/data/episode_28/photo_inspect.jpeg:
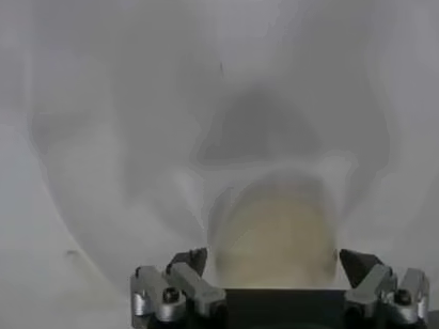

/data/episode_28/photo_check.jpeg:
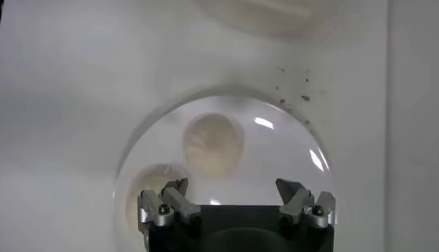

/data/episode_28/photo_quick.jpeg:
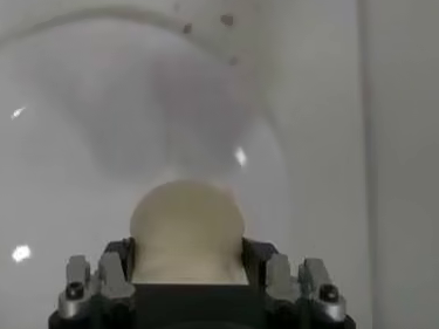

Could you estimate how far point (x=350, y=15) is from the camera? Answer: 40.1 cm
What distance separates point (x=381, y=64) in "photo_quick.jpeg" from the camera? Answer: 41.4 cm
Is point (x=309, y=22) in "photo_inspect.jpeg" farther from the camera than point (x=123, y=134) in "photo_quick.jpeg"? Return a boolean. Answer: false
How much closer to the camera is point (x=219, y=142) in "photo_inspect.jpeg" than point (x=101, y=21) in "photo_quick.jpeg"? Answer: 6.6 cm
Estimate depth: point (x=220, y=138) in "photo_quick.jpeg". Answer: 35.1 cm
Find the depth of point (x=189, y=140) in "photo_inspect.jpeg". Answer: 24.0 cm
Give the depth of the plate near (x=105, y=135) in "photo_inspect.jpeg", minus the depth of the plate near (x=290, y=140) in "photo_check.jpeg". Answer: -11.6 cm
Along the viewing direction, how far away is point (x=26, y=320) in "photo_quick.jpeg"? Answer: 29.7 cm
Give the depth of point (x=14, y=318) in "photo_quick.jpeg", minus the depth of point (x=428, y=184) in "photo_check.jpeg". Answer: -4.5 cm
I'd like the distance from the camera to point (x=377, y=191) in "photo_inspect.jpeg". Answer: 25.0 cm
